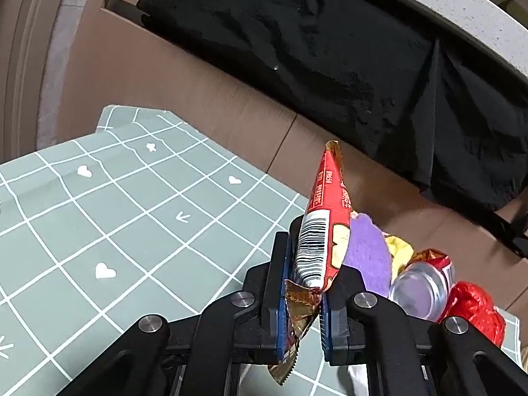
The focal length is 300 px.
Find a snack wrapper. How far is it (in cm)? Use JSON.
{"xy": [324, 236], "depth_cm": 9.7}
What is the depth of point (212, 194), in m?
0.30
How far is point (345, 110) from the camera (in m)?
0.34
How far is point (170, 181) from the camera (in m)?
0.28
